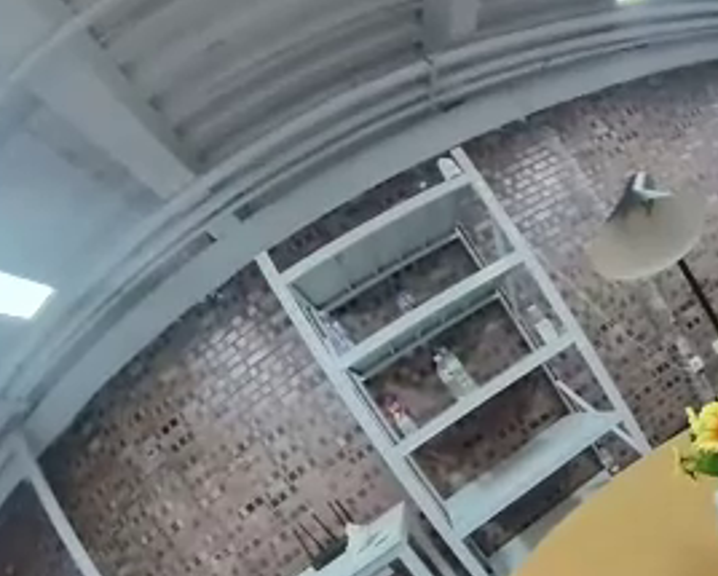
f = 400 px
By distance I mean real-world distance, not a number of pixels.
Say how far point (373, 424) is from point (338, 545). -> 66.0 cm.
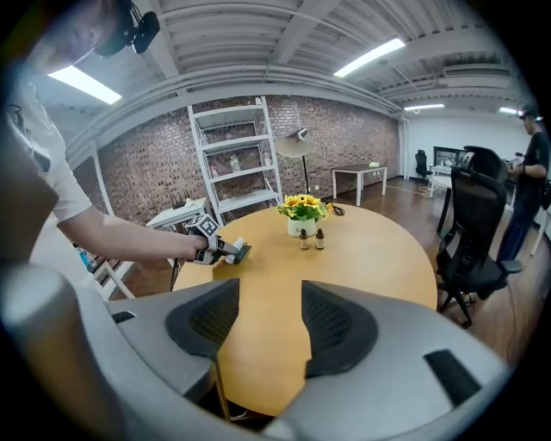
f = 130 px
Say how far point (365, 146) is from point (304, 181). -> 232.1 cm.
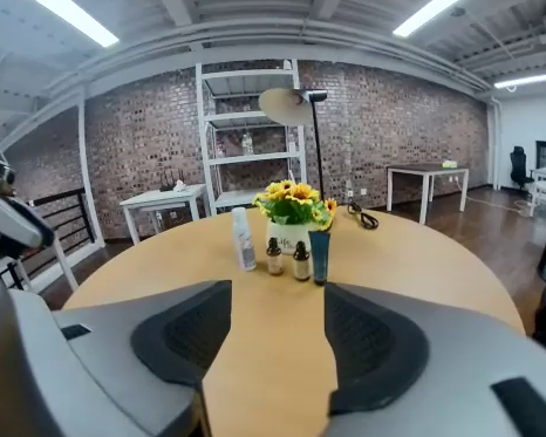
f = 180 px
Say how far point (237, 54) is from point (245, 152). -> 151.1 cm.
